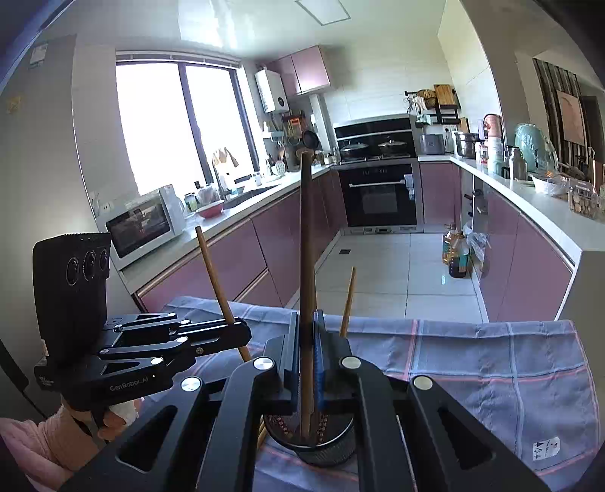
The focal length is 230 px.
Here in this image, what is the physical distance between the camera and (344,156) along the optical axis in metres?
2.30

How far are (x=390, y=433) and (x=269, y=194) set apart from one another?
142.7 centimetres

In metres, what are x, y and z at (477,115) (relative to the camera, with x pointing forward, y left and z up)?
(1.318, -1.547, 1.306)

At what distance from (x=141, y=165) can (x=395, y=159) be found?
6.973ft

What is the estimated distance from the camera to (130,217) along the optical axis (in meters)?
0.75

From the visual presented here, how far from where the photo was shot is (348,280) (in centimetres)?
181.8

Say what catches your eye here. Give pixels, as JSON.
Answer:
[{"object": "blue checked cloth", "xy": [492, 363]}, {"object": "dark wooden chopstick", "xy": [307, 265]}, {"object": "black mesh utensil holder", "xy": [310, 443]}]

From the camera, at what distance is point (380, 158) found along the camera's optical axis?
2.04 m

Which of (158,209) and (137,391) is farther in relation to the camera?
(158,209)

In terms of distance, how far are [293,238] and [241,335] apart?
1.52 m

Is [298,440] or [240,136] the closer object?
[298,440]

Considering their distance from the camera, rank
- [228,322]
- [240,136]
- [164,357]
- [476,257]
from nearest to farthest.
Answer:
[164,357]
[228,322]
[476,257]
[240,136]

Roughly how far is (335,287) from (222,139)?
5.528ft

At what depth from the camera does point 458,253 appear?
1.43 metres

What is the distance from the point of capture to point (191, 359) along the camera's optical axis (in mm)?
119

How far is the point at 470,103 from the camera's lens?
1360 millimetres

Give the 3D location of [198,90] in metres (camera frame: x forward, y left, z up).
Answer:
(1.511, 0.956, 1.553)

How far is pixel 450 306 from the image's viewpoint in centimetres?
126.1
